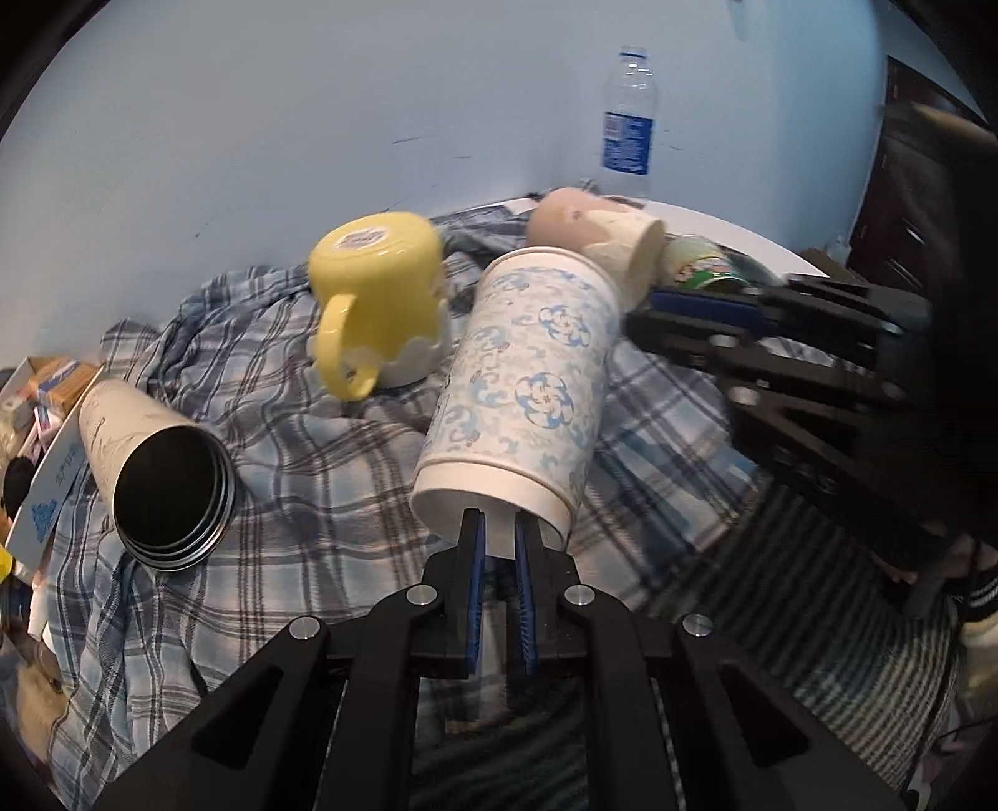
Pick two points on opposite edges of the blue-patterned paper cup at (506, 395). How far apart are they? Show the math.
Real size ≈ 5.9 cm
Edge pixels: (448, 376), (598, 425)
Size in pixels = √((598 - 448)² + (425 - 376)²) = 158 px
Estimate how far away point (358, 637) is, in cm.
6.7
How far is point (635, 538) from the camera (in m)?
0.17
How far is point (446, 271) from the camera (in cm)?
32.3
